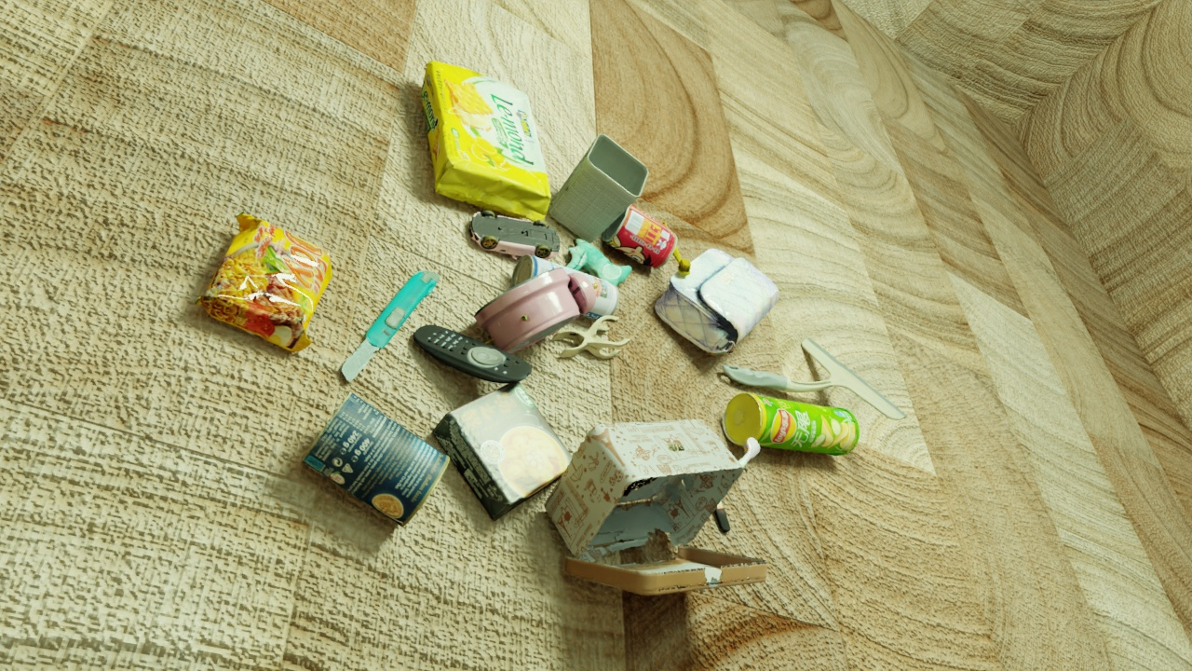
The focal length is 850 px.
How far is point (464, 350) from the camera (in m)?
0.911
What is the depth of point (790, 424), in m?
1.159
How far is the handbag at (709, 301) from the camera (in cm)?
125.5
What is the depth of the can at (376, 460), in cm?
77.0
